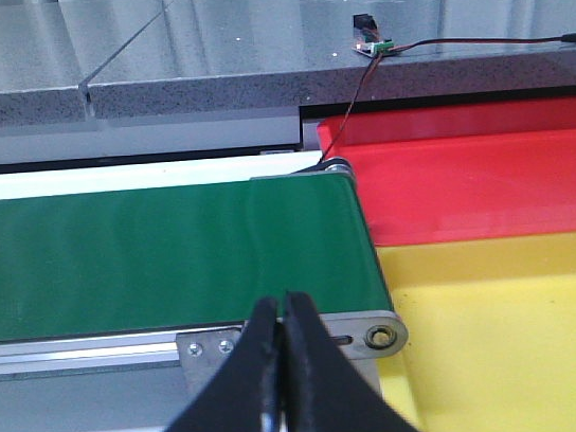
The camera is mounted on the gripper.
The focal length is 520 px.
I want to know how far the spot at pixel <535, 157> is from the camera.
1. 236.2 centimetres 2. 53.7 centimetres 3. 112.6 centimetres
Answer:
2
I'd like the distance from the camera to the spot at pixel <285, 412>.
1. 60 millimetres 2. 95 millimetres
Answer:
2
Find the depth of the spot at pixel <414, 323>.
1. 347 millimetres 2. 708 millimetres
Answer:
1
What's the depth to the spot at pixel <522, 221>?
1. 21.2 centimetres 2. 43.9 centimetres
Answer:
2
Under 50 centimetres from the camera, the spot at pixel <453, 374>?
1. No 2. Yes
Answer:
2
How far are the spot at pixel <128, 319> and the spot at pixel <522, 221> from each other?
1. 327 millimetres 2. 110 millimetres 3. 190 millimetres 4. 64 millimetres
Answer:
1
